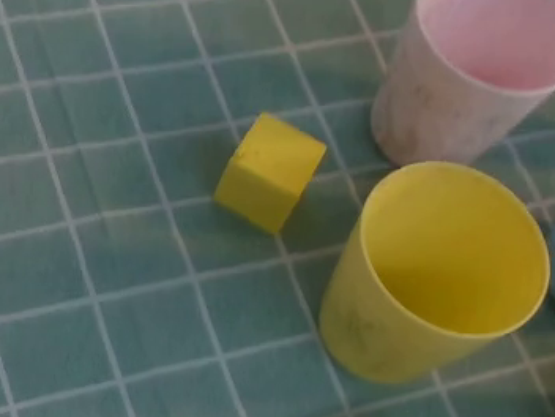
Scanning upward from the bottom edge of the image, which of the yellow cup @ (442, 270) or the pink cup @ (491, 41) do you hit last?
The pink cup
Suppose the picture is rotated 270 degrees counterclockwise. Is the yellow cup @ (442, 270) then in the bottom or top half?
Bottom
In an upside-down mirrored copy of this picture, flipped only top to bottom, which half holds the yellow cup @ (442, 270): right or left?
Right
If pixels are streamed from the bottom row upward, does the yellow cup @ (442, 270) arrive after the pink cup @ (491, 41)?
No
